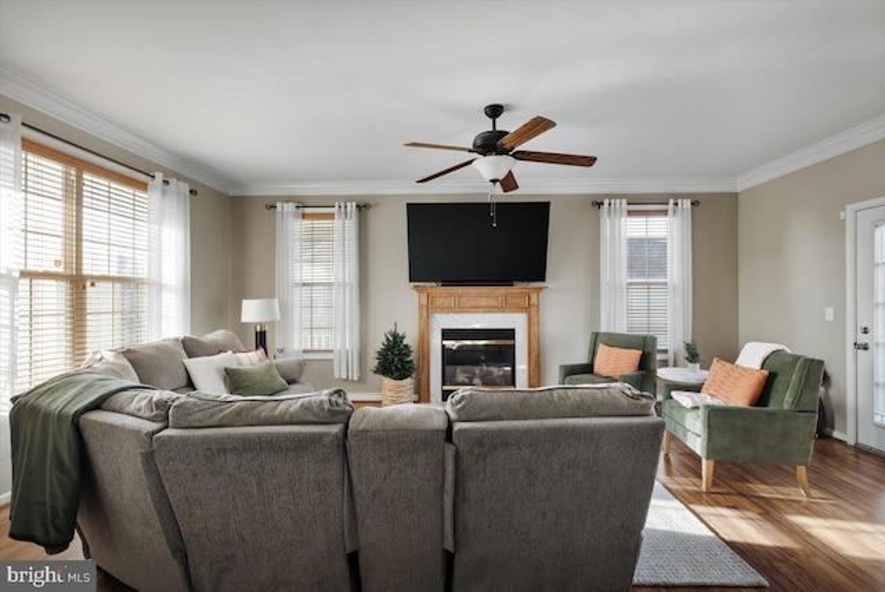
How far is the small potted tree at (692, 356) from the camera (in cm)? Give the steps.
Endpoints: (691, 339), (693, 370)
Actual size ≈ 28.3 cm
Size in the image = √((693 − 691)² + (370 − 339)²) = 31 px
Focal length ≈ 420 px
Distance from the camera = focal length × actual size ÷ size in the image = 420 × 28.3 ÷ 31 = 383.4 cm
